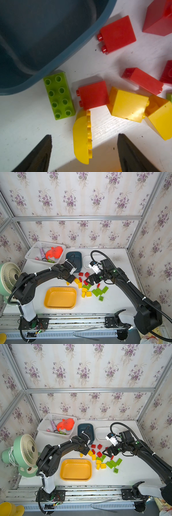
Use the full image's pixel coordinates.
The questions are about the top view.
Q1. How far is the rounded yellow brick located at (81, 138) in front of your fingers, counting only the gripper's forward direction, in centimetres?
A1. 1.8 cm

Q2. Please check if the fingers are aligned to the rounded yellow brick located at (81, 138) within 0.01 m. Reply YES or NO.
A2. NO

